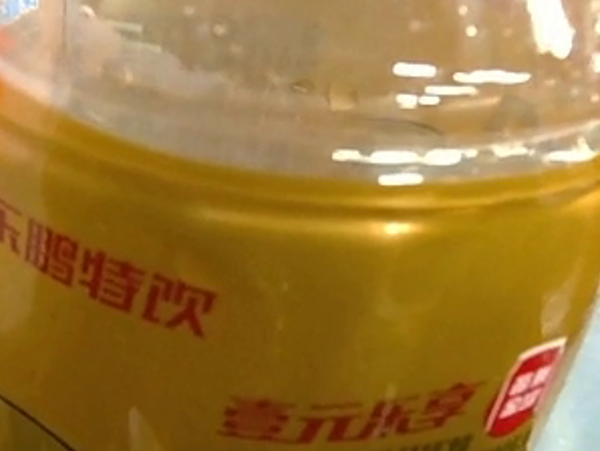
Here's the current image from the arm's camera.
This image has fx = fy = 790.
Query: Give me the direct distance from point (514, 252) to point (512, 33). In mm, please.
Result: About 16 mm apart.
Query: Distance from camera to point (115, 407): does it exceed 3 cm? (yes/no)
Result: Yes
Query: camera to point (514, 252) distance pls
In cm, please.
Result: Estimated at 5.8 cm.
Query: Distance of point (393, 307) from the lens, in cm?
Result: It's roughly 5.7 cm from the lens.
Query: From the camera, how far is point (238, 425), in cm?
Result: Estimated at 6.1 cm.
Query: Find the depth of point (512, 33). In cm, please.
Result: 6.1 cm from the camera.
